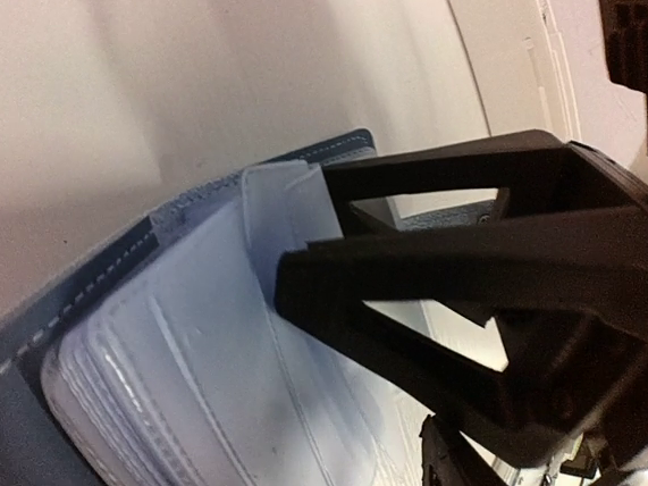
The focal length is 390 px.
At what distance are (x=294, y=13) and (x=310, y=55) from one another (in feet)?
0.053

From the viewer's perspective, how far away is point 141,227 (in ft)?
0.267

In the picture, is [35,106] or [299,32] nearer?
[35,106]

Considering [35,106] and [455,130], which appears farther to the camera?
[455,130]

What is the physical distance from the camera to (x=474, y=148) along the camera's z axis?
0.339 ft

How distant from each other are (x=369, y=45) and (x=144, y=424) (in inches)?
6.07

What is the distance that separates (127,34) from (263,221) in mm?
58

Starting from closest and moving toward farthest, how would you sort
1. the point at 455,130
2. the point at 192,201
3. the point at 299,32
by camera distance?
the point at 192,201 < the point at 299,32 < the point at 455,130

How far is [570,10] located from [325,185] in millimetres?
619

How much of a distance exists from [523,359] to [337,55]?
0.388ft

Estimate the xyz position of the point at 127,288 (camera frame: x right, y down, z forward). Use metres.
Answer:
(-0.037, 0.009, 0.067)

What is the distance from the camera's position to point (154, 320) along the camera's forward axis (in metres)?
0.069

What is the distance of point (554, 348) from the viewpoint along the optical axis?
6.9 centimetres

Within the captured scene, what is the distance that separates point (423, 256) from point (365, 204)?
7.8cm

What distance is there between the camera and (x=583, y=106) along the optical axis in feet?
1.671

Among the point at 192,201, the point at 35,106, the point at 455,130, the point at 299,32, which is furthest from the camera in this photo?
the point at 455,130

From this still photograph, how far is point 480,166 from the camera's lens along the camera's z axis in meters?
0.101

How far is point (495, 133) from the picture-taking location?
9.56 inches

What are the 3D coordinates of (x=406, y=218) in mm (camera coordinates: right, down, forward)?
(36, -11, 166)

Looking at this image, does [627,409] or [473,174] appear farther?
[473,174]

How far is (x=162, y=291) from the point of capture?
0.072 metres

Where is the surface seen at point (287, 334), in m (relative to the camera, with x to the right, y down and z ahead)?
(-0.010, 0.024, 0.100)

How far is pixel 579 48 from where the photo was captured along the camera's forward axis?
0.468 metres
